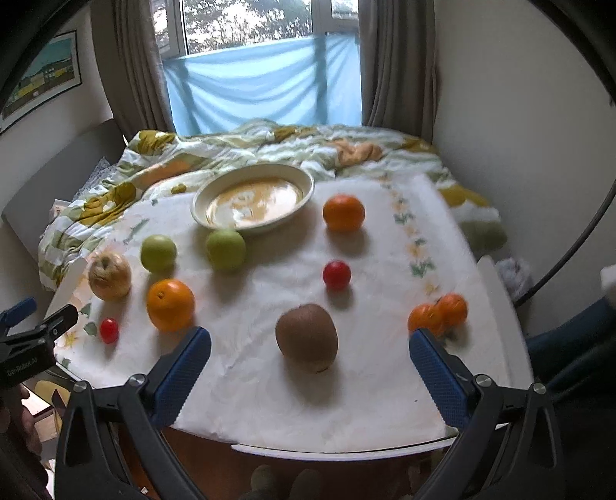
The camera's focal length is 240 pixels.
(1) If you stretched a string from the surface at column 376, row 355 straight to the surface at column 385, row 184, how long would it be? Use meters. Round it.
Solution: about 0.32 meters
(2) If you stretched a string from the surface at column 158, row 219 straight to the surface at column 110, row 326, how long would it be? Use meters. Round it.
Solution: about 0.24 meters
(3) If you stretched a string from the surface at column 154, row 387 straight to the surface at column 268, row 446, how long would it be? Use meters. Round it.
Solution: about 0.15 meters
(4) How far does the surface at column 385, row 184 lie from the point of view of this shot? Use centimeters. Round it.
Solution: about 41 centimeters
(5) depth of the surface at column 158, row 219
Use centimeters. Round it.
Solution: about 38 centimeters
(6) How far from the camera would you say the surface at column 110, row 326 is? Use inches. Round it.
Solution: about 8 inches
